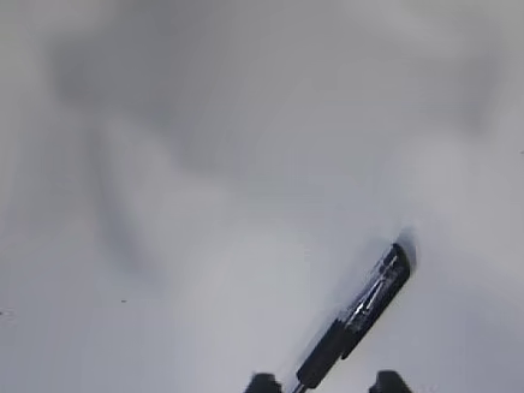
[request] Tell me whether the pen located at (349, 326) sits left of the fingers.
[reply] no
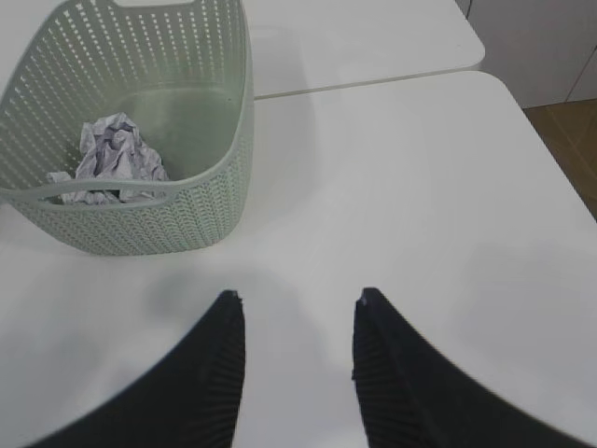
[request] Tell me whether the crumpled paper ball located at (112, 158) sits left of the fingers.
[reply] yes
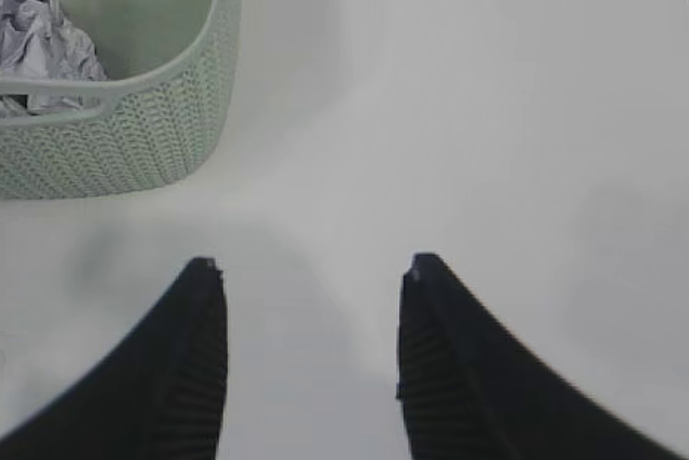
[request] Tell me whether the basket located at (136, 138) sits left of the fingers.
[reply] yes
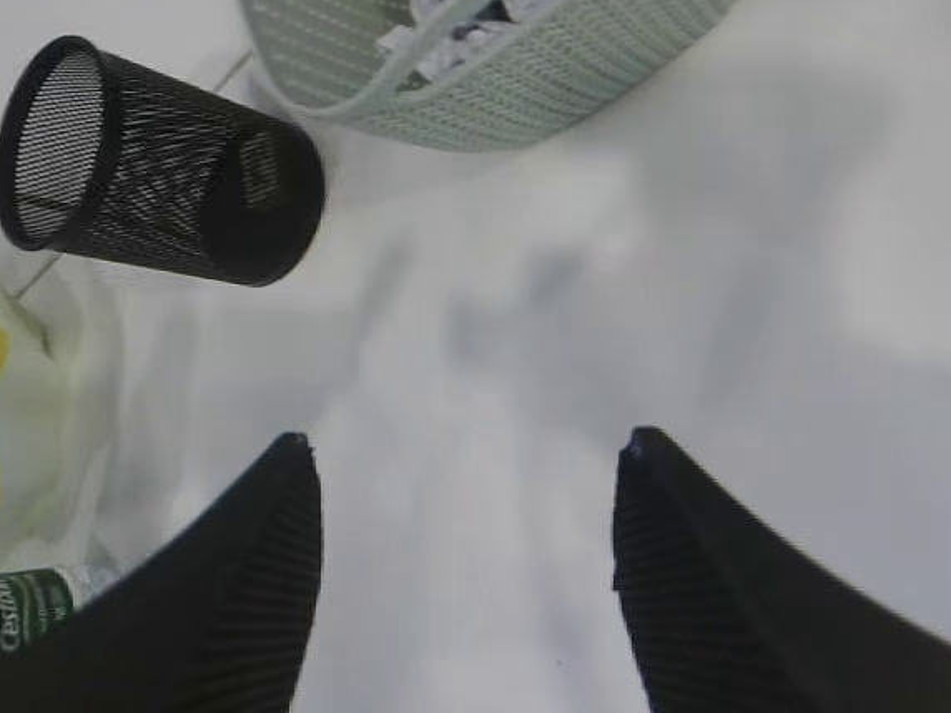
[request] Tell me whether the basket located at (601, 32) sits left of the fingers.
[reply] no
